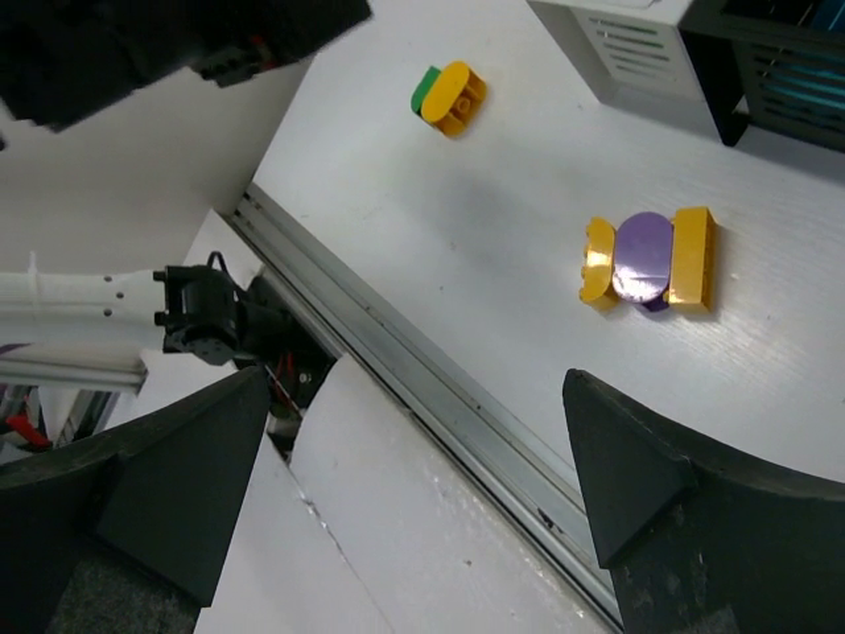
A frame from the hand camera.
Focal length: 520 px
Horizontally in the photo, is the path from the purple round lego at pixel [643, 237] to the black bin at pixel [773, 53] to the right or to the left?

Right

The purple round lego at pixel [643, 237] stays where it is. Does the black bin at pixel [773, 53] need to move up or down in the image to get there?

Down

